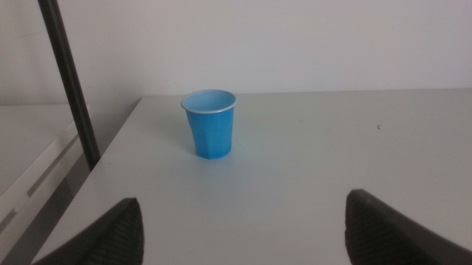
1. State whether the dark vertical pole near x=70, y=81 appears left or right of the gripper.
Left, I think.
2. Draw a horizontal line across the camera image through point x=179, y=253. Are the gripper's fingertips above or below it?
The gripper's fingertips appear above point x=179, y=253 in the camera image.
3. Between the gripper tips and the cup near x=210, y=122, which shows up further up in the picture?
In the picture, the cup near x=210, y=122 appears further up.
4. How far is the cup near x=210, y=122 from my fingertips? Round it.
Approximately 12 in.
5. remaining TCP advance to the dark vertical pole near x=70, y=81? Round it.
Close to 12 in.
